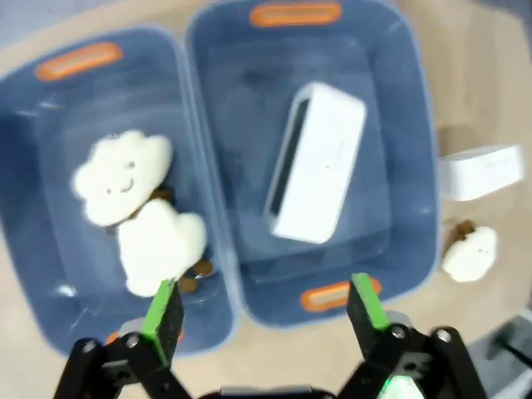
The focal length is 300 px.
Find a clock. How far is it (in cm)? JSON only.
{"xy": [320, 169], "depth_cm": 24.3}
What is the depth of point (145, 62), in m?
0.257
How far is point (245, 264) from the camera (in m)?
0.325
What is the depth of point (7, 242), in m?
0.198
